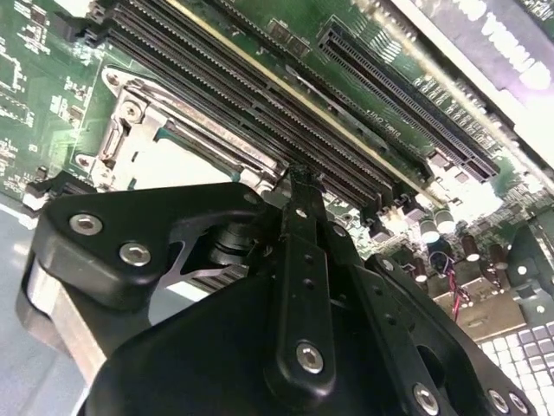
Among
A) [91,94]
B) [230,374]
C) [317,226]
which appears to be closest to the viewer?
[230,374]

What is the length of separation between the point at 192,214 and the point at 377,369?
57mm

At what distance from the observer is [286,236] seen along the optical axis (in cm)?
9.8

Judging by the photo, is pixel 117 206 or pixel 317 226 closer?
pixel 117 206

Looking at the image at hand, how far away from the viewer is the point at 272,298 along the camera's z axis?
0.262ft

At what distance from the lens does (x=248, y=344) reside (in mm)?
67

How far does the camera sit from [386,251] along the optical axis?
7.47 inches

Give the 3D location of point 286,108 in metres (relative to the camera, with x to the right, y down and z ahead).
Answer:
(0.005, -0.039, 0.139)

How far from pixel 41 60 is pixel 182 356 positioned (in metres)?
0.145

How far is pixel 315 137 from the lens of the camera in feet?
0.479

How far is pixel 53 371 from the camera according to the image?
0.572 ft

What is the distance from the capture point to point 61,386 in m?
0.173

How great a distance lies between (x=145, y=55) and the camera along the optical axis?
0.431ft

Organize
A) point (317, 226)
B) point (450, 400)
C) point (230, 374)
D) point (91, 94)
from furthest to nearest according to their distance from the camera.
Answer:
point (91, 94) > point (317, 226) > point (450, 400) > point (230, 374)

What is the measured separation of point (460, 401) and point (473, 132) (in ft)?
0.331

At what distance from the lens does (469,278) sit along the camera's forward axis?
0.176 metres

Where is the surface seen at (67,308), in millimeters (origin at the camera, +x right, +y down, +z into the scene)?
(-42, 20, 68)

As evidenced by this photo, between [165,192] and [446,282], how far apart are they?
162 millimetres

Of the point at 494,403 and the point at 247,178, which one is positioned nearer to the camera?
the point at 494,403

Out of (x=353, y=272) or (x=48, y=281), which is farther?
(x=353, y=272)

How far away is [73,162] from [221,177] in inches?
3.27

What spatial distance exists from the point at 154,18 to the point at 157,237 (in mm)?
88

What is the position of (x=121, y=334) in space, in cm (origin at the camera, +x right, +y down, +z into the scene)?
(-2.9, 2.5, 6.5)
